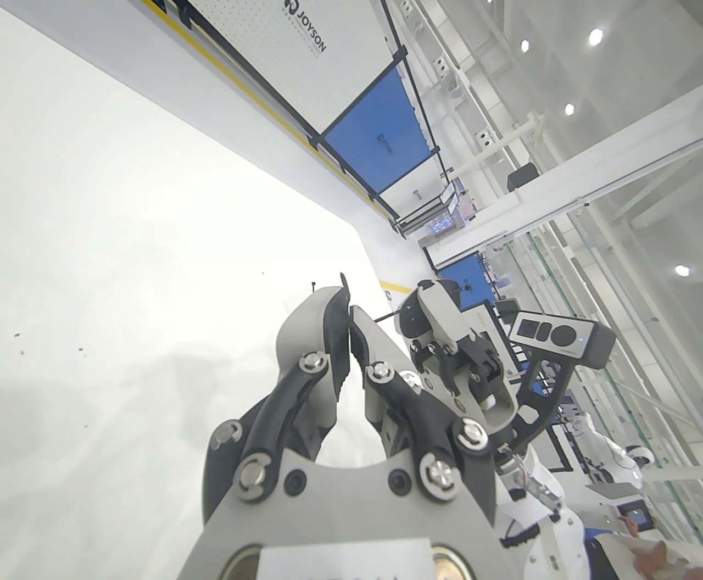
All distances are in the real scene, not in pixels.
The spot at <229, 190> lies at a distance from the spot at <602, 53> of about 4.36 meters.
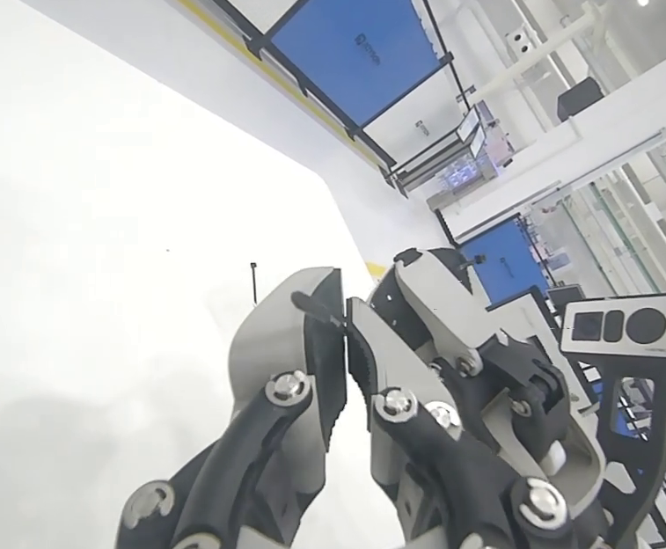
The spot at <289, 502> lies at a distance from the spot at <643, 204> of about 5.05 meters.
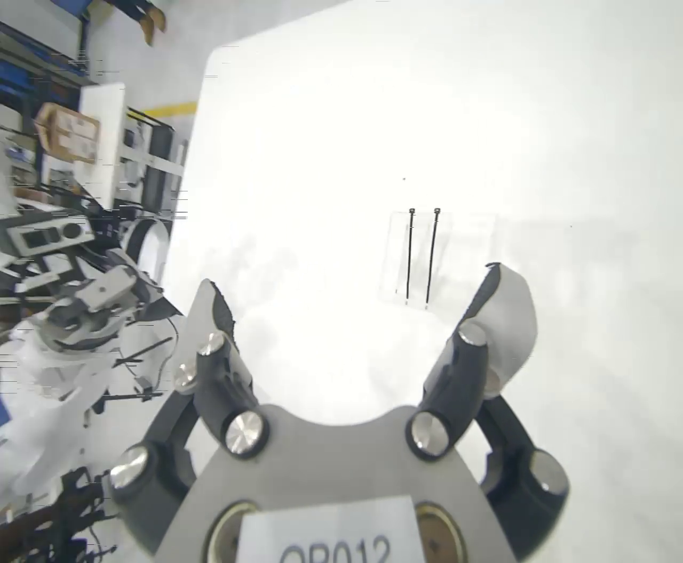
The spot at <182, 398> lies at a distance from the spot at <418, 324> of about 0.23 meters.
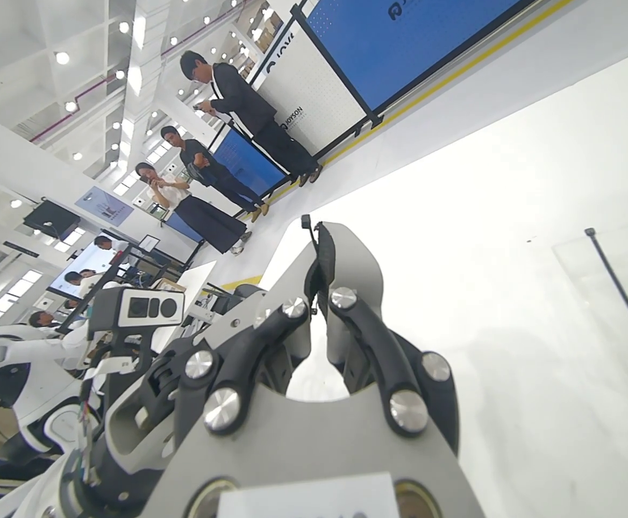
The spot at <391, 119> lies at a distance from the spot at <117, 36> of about 4.71 meters.
